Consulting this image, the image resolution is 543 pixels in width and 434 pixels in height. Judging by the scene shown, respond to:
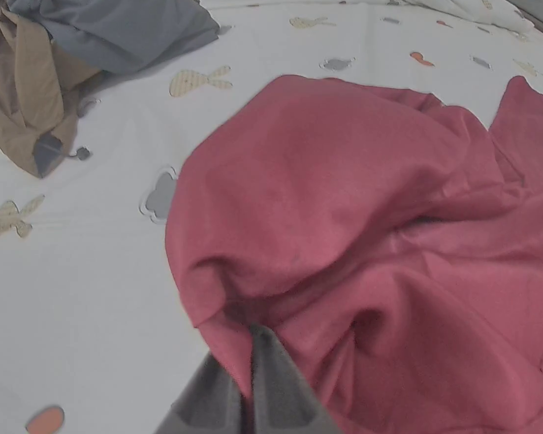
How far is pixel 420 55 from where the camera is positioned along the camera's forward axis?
1.026 feet

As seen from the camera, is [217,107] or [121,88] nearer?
[217,107]

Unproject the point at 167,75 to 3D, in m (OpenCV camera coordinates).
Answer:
(-0.138, -0.190, 0.294)

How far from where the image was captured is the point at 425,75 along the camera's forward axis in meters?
0.280

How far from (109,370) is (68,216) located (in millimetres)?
134

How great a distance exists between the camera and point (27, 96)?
19.6cm

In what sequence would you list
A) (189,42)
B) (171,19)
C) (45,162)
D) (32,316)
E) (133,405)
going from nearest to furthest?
(133,405) < (32,316) < (45,162) < (171,19) < (189,42)

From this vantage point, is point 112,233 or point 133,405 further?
point 112,233

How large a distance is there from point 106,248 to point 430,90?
37.3cm

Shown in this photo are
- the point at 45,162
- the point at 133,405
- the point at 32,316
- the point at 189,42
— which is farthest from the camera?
the point at 189,42

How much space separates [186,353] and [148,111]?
245 millimetres

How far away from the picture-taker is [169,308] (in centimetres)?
14.5

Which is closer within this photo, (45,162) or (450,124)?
(450,124)

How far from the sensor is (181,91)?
26.9cm

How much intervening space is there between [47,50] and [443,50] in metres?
0.570

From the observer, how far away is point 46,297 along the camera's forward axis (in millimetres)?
143

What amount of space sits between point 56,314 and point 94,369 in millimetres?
52

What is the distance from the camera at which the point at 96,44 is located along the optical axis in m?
0.222

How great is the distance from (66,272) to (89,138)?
16.1 cm

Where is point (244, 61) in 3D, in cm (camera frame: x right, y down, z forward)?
(-3.3, -20.7, 30.3)

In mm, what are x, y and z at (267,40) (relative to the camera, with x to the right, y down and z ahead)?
(-1, -273, 342)

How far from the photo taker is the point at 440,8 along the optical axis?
453 mm

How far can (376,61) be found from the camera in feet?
0.970
